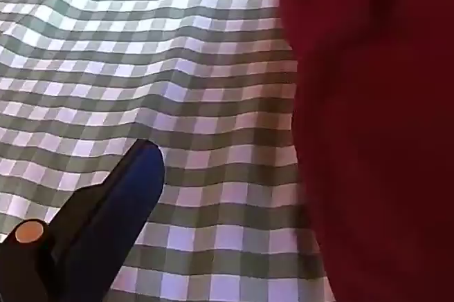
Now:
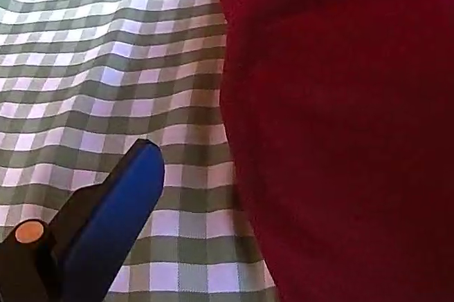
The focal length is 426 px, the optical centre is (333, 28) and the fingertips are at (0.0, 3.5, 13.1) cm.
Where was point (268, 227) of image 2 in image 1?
[329, 246]
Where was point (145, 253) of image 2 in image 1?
[207, 265]
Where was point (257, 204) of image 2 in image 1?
[320, 225]
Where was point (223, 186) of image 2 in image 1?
[287, 205]
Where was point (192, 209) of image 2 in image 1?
[256, 225]
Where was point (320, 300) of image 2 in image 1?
out of view
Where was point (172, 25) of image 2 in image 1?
[236, 46]
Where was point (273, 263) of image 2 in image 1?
[333, 280]
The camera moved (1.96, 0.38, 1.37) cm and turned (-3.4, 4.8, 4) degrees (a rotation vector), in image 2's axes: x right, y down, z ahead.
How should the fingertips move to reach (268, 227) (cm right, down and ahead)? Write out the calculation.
Same point in image 1: (329, 246)
Lens distortion: too large to triangulate
Depth ≈ 16.3 cm
Right of the camera ≈ -2.7 cm
Down from the camera ≈ 8.3 cm
From the fingertips = (right, down, depth) - fingertips = (-2.7, 8.3, 16.3) - (0.0, 3.5, 13.1) = (-2.7, 4.8, 3.2) cm
Between the fingers? no
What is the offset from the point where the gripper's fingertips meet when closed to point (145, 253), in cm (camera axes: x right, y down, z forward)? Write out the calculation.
Same point in image 1: (207, 265)
Lens distortion: too large to triangulate
Depth ≈ 17.0 cm
Right of the camera ≈ -9.1 cm
Down from the camera ≈ 10.9 cm
From the fingertips = (right, down, depth) - fingertips = (-9.1, 10.9, 17.0) - (0.0, 3.5, 13.1) = (-9.1, 7.4, 3.9) cm
Between the fingers? no
